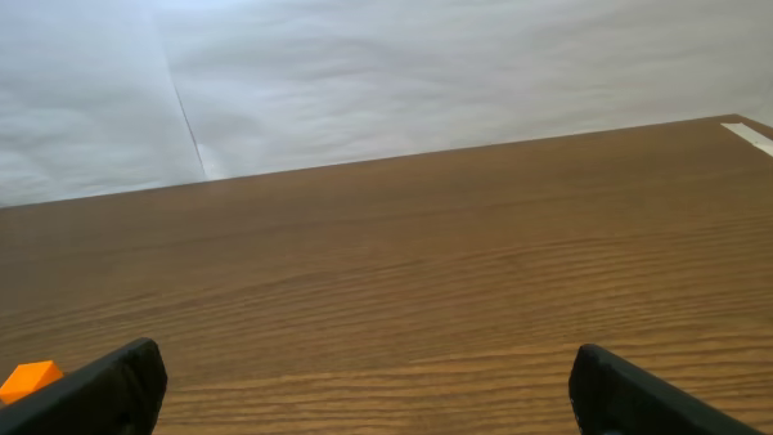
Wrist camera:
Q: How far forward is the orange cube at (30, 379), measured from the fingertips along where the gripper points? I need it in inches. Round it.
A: 6 in.
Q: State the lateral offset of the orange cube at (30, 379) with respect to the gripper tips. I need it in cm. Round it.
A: 25 cm left.
